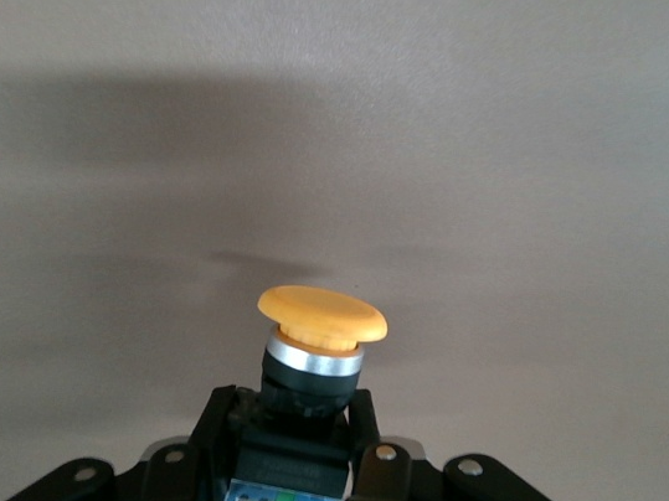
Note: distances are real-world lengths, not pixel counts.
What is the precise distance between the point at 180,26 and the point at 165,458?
135 millimetres

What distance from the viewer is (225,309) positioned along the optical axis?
0.636ft

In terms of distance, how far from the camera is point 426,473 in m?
0.12

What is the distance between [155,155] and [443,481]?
0.457ft

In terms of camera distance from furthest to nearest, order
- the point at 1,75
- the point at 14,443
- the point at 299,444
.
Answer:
1. the point at 14,443
2. the point at 1,75
3. the point at 299,444

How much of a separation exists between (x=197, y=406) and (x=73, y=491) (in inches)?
4.15

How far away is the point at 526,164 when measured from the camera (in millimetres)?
194

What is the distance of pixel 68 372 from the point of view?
19.2cm

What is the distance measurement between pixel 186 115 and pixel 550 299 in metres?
0.17

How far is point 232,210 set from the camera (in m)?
0.18

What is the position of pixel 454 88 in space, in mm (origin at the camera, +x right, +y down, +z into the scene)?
(45, -61, 180)

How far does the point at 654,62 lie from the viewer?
0.619 feet

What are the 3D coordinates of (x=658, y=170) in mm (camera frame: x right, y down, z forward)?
(137, -34, 204)

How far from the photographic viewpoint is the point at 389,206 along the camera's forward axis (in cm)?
19.1

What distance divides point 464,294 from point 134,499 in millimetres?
148

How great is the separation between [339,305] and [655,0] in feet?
0.55

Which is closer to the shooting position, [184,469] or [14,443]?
[184,469]

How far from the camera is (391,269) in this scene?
19.9 centimetres

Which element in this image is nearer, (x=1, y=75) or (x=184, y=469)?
(x=184, y=469)

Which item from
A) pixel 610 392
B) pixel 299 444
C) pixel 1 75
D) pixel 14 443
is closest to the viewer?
pixel 299 444

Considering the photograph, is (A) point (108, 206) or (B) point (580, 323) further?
(B) point (580, 323)

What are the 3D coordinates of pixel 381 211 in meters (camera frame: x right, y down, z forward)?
(0.019, -0.016, 0.191)

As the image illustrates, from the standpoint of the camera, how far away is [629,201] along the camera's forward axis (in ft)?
0.68
